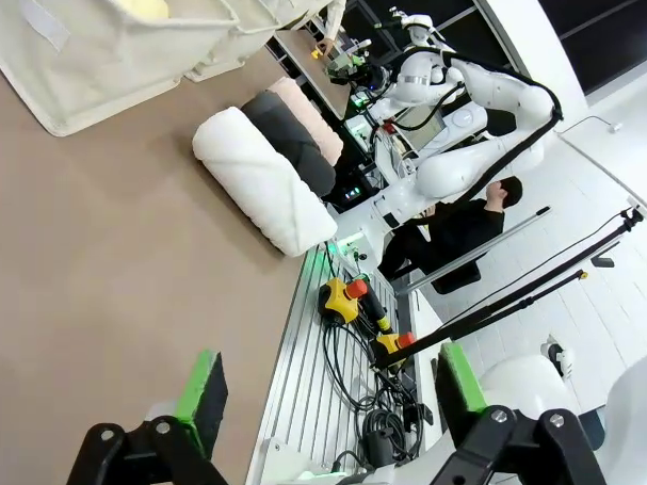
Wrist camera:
Prompt: What is the depth separation between pixel (297, 350) and pixel (388, 146), the farther of the two, in centimetres? Number only.
Response: 187.2

Prompt: Is the gap between the camera and pixel (633, 372) smaller than 12 cm? Reply YES or NO.
Response: NO

Prompt: Tell me if pixel (308, 71) is beyond 140 cm from the camera. Reply YES or NO.
Response: YES

